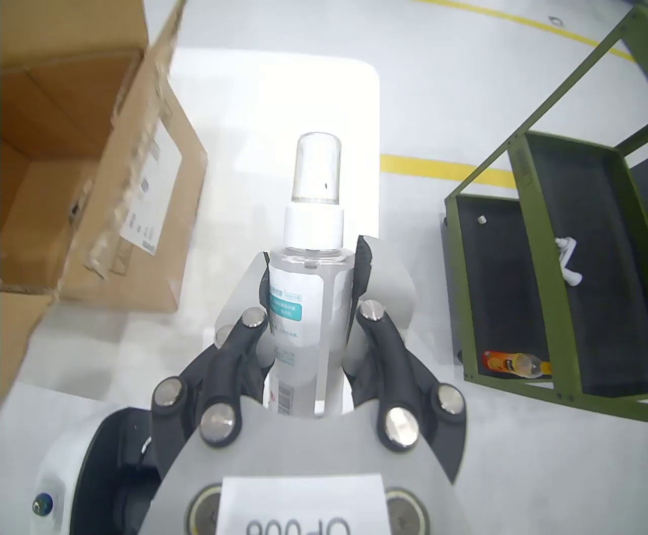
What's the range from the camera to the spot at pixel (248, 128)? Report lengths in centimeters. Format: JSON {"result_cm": 38.3}
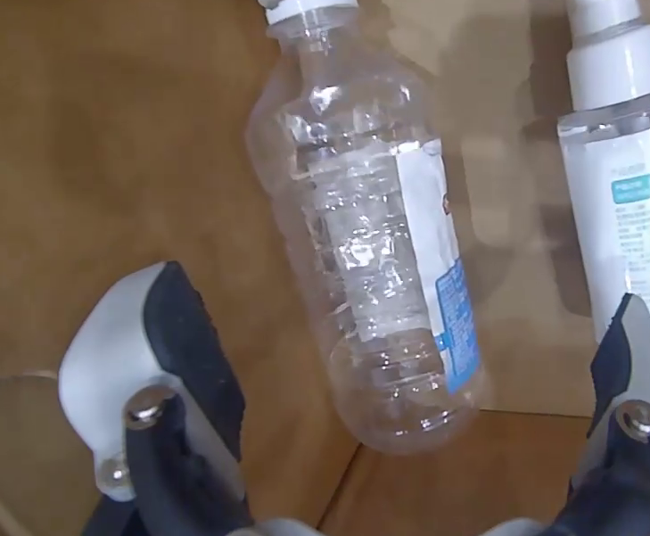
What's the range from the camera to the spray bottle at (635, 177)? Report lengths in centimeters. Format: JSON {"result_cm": 12.5}
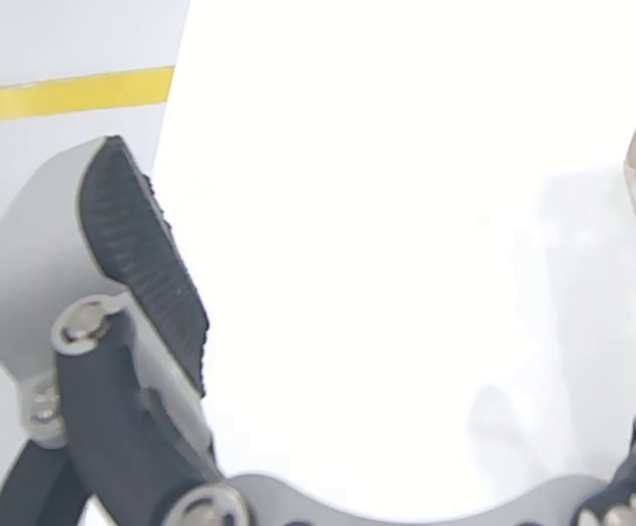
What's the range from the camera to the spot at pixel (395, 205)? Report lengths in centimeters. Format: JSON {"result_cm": 42.2}
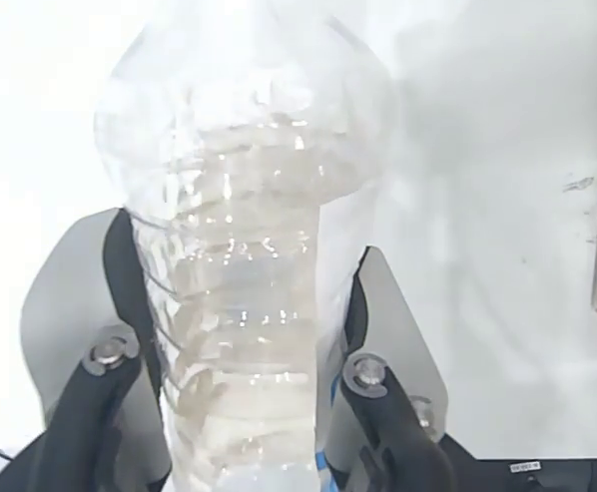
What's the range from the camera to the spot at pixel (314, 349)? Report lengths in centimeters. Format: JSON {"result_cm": 10.2}
